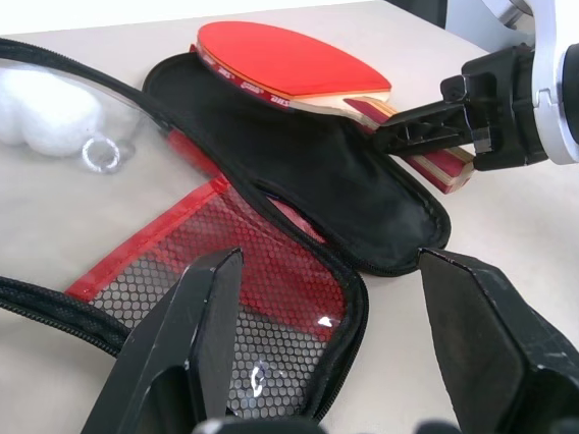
Question: Depth estimate for pixel column 265, row 208, please.
Answer: 9.7 in

Question: Could you check which is nearer to the camera, pixel column 386, row 387 or pixel column 224, row 343?
Answer: Pixel column 224, row 343

Question: Depth to pixel column 227, row 192, please.
Answer: 9.9 in

Question: pixel column 185, row 348 or pixel column 371, row 279 nearer to camera
Answer: Pixel column 185, row 348

Question: How far is pixel column 209, row 45 away from pixel column 265, row 208?
Answer: 5.4 in

Question: what depth is pixel column 209, row 45 at
Answer: 11.8 in

Question: Distance of pixel column 185, row 348 relative to pixel column 386, row 387?
Answer: 5.8 in

Question: Estimate how far pixel column 371, row 279 lies from pixel column 227, row 192 in the physical scene.
Answer: 4.0 in

